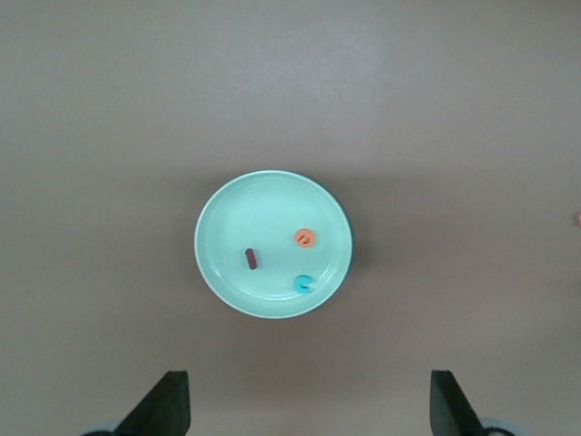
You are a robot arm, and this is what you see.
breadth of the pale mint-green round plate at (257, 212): 0.20 metres
